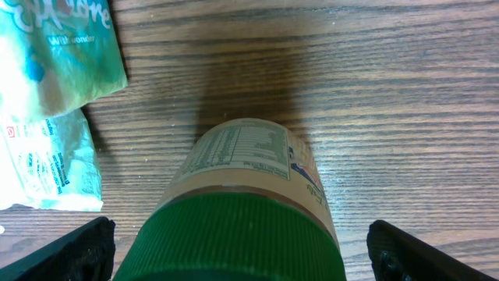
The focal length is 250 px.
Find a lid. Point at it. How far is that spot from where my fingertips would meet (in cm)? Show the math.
Where the fingertips would meet: pixel (246, 232), depth ≈ 9.5 cm
Lid: pixel (221, 235), depth ≈ 5.9 cm
Forward = object depth − fingertip depth = 5.9 − 9.5 = -3.6 cm
Right of the fingertips ≈ -0.6 cm
Down from the fingertips ≈ -1.2 cm
Total distance = √(forward² + right² + down²) = √((-3.6)² + (-0.6)² + (-1.2)²) = 3.8 cm
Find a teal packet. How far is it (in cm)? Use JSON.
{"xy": [61, 65], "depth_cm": 8.5}
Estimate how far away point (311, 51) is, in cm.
11.0
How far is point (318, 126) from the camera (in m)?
0.12
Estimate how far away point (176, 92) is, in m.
0.12
